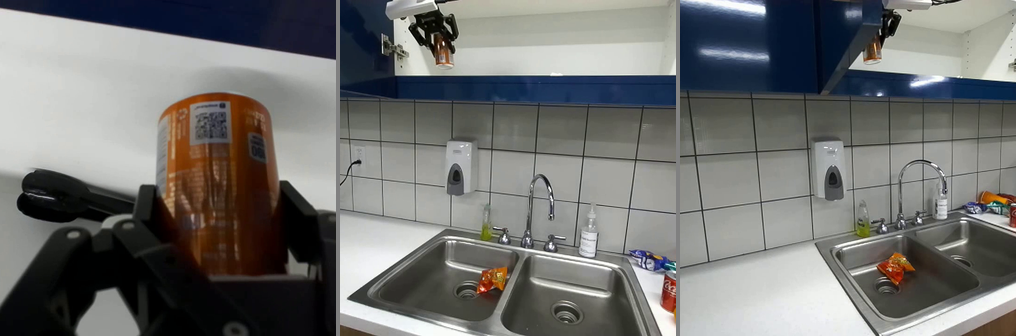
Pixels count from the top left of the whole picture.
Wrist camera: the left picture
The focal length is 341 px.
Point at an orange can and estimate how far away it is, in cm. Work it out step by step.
Pixel: (215, 154)
Endpoints: (157, 190), (278, 180)
Size in pixels = √((278 − 157)² + (190 − 180)²) = 121 px
Real size ≈ 5.2 cm
Depth = focal length × real size ÷ size in pixels = 341 × 5.2 ÷ 121 = 14.7 cm
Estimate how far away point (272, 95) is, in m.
0.200
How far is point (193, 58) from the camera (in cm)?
18.2
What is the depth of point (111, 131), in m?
0.266
